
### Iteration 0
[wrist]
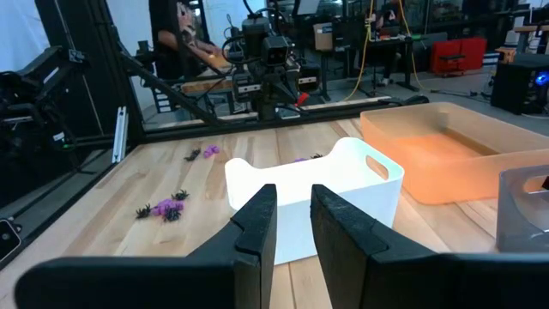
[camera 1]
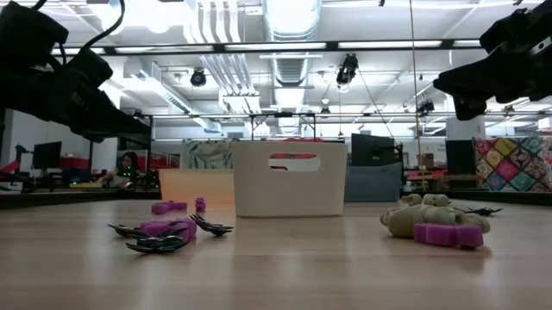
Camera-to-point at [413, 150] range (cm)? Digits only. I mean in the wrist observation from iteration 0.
52.8
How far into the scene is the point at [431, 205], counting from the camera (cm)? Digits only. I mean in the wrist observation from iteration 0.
37.2

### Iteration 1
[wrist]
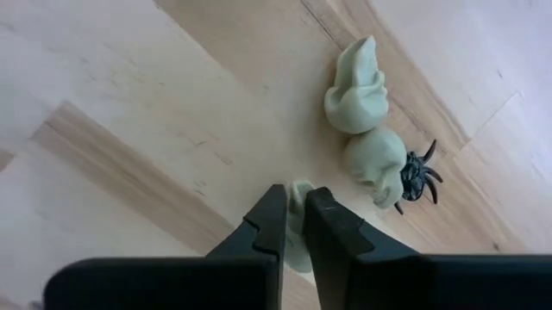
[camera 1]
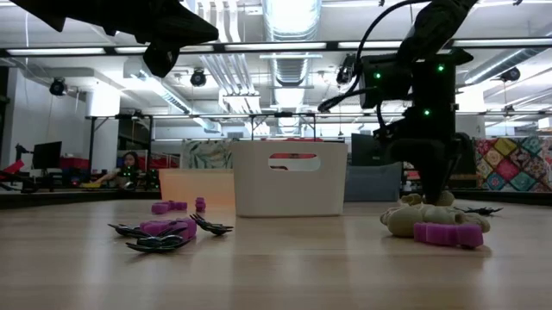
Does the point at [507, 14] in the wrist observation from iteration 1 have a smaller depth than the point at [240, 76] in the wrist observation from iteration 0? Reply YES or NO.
YES
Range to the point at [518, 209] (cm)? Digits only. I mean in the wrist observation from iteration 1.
14.3

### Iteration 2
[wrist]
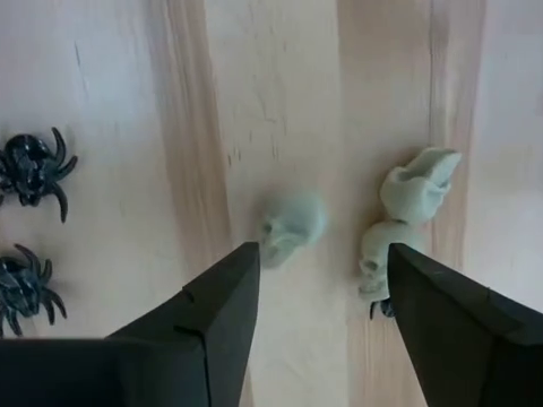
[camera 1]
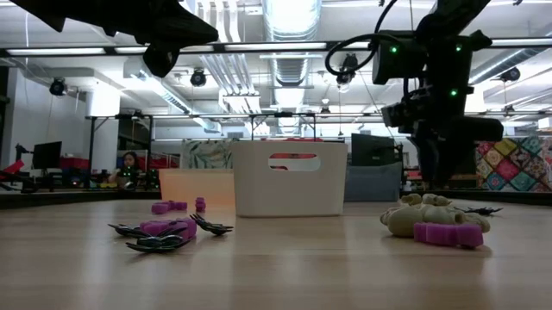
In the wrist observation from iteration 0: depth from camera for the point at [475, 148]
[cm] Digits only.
49.8
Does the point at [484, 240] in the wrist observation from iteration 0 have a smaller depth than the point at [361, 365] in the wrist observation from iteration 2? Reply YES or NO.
NO
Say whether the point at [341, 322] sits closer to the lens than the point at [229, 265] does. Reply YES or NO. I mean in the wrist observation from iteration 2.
NO
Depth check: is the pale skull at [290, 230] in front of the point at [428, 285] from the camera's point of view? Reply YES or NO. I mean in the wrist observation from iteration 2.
NO
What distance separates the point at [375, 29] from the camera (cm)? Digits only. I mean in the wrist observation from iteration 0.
324.6
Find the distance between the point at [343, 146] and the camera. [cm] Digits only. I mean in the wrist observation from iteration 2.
13.7
